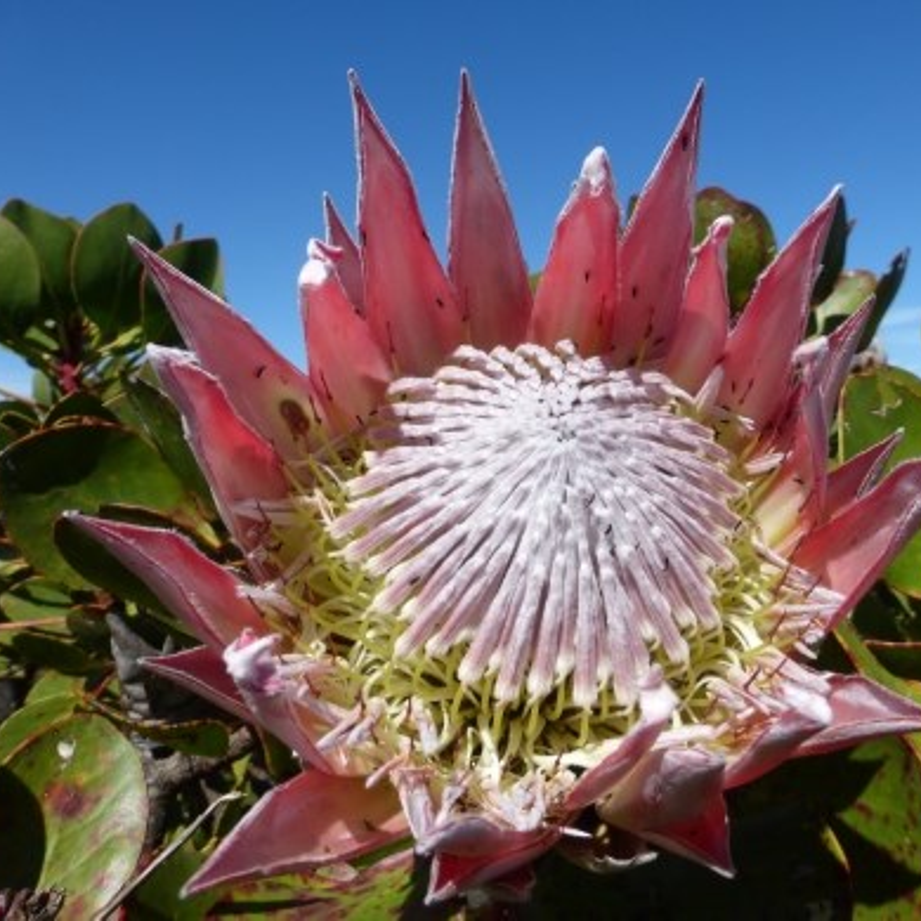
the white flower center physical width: 8.3 centimetres
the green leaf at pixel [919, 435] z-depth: 35.5 centimetres
